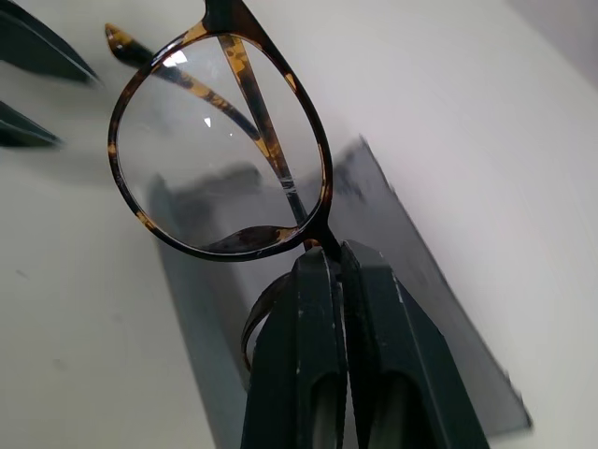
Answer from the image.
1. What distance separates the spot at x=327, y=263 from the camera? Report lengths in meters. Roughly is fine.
0.08 meters
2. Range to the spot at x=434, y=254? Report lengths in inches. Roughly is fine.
8 inches
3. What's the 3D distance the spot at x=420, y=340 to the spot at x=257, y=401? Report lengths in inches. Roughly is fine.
1 inch
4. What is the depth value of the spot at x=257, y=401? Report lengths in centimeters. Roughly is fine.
6 centimeters
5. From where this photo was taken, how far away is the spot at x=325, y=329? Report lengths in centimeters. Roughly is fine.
6 centimeters
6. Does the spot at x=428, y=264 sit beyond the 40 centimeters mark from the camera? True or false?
false
